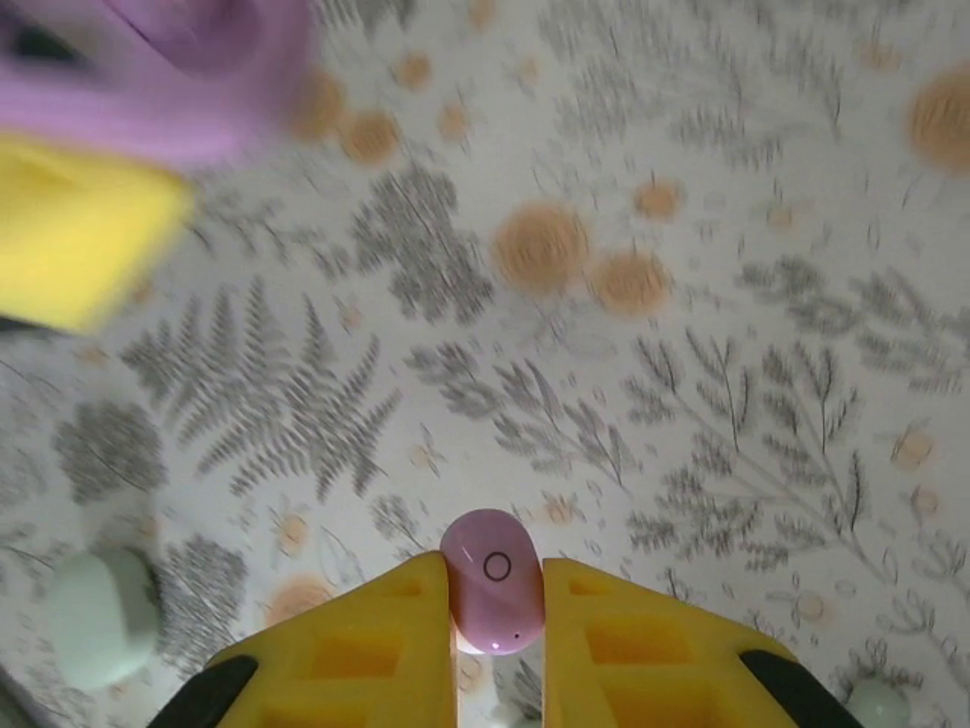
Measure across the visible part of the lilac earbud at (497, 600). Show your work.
True size ≈ 2.1 cm
Edge pixels: (483, 511), (506, 654)
Apparent size = √((506 - 483)² + (654 - 511)²) = 145 px
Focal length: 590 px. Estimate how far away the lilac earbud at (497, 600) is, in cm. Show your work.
Depth = focal length × true size / apparent size = 590 × 2.1 / 145 = 8.5 cm
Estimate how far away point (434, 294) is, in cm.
26.9
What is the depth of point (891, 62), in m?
0.24
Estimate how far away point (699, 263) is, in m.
0.24
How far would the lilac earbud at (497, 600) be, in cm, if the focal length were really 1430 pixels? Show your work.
Depth = focal length × true size / apparent size = 1430 × 2.1 / 145 = 20.7 cm
